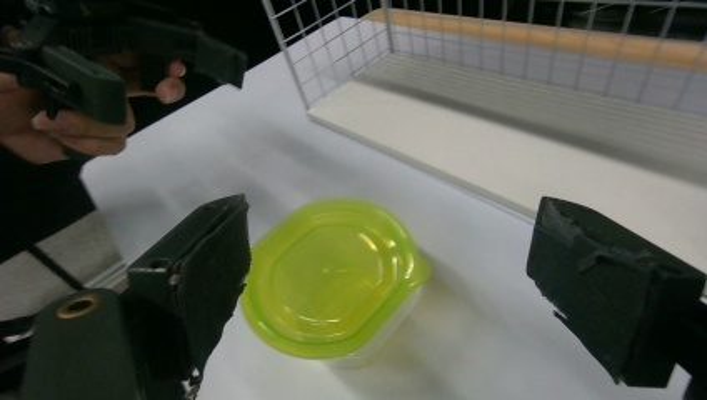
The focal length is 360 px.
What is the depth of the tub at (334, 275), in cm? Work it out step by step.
Physical size ~ 10.0 cm
Opposite edges: (269, 344), (386, 212)
Size in pixels = sqrt((386 - 269)**2 + (344 - 212)**2) = 176 px
Depth = focal length * physical size / size in pixels = 360 * 10.0 / 176 = 20.5 cm
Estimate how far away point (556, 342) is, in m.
0.209
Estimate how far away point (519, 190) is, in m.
0.275
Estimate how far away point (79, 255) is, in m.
1.210
